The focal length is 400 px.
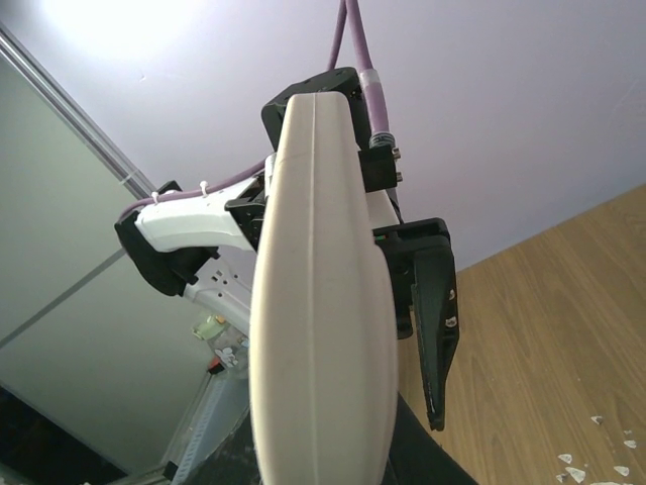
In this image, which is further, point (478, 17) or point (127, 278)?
point (127, 278)

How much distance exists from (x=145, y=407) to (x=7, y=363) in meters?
0.439

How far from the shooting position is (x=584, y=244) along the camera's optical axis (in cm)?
59.8

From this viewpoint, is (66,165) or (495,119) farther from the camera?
(66,165)

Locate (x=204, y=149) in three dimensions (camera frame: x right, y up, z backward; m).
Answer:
(-0.229, 0.181, -0.751)

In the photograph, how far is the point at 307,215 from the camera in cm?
6.8

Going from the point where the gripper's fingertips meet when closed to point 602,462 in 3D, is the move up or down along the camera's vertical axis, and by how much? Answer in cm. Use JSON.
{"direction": "down", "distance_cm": 17.6}

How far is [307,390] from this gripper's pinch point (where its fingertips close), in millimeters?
48

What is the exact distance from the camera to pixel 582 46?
585 mm

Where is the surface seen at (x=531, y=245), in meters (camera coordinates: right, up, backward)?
(0.354, -0.002, -0.672)

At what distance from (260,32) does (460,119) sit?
14.17 inches

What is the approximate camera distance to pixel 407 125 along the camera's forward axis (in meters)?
0.675

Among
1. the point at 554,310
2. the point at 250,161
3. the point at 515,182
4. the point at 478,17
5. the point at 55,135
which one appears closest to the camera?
the point at 554,310

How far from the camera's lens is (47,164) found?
847 mm

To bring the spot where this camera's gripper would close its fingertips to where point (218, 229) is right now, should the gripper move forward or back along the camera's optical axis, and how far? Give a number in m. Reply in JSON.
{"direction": "forward", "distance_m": 0.292}

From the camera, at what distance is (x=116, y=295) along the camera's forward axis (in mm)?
1024

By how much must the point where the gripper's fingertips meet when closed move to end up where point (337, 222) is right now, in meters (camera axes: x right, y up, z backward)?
(0.002, 0.036, 0.029)

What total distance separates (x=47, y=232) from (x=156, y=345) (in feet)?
1.297

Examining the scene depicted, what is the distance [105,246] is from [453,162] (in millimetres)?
811

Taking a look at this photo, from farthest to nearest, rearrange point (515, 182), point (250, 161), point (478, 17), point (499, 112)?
1. point (250, 161)
2. point (515, 182)
3. point (499, 112)
4. point (478, 17)

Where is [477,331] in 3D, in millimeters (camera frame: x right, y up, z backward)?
(232, -133, -596)

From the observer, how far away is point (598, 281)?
53.2cm

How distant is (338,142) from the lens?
0.085 meters

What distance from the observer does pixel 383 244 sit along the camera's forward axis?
21.8 centimetres

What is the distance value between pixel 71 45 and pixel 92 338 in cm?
77.5

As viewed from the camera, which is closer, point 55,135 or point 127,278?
point 55,135

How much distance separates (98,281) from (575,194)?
1088mm
